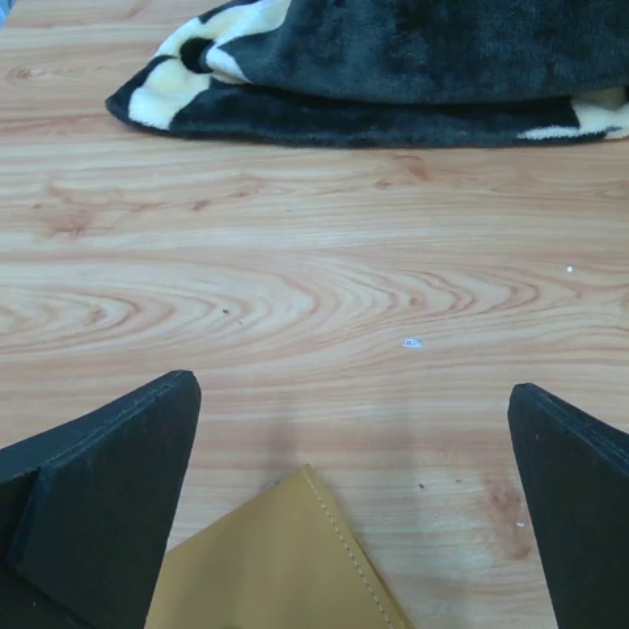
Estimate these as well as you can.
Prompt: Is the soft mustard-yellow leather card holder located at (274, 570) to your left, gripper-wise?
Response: yes

